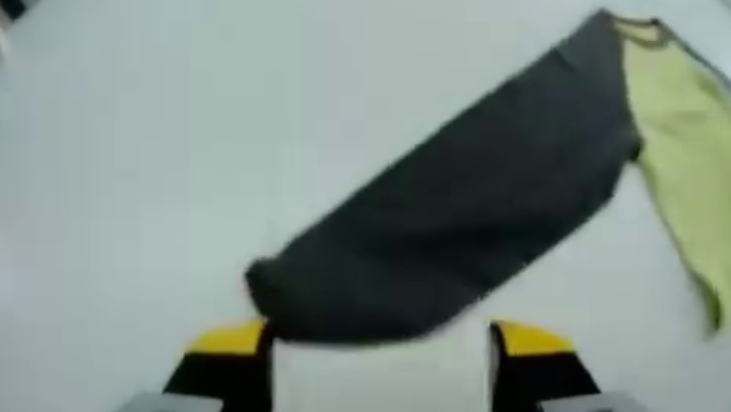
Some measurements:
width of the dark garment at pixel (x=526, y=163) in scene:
11 cm
